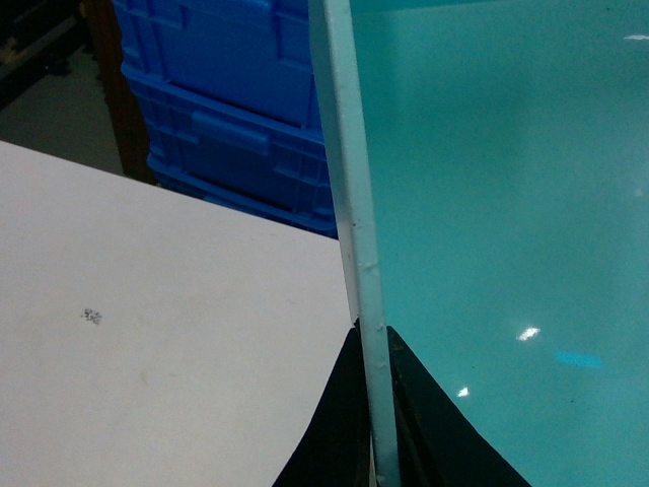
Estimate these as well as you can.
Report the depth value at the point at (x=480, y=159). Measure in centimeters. It's about 16.6 cm away.
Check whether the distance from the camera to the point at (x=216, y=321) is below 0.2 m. No.
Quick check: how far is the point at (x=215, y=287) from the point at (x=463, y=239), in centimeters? That's roughly 30.6 cm.
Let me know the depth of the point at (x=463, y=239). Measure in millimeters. The camera is 165 mm from the point at (x=463, y=239).
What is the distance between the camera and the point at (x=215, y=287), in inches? About 16.3 in from the camera.
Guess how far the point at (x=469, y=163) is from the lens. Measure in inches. Maybe 6.5 in.
